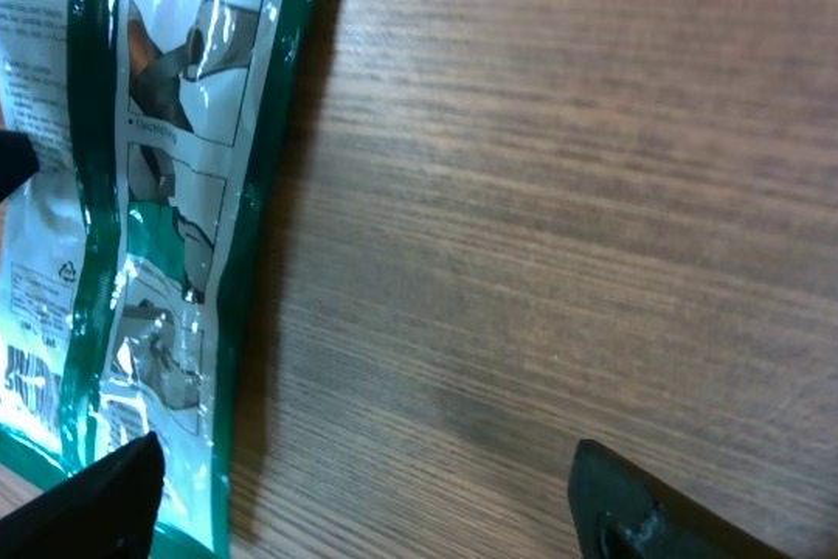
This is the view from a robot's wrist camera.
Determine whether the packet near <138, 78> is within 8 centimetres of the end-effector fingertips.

No.

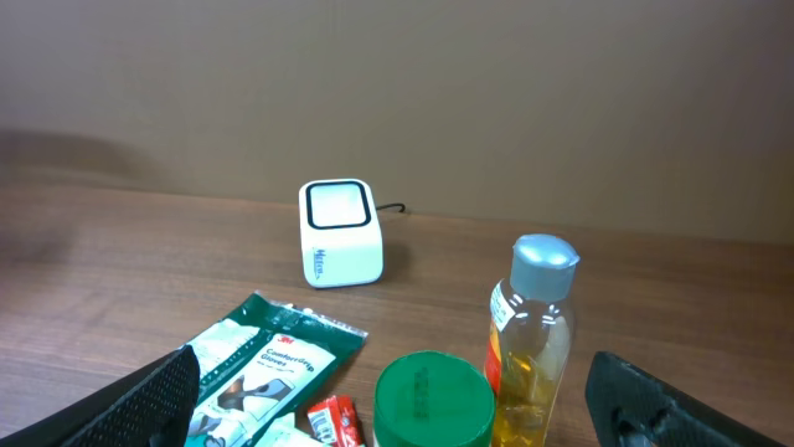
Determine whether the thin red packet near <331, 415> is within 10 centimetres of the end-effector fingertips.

No.

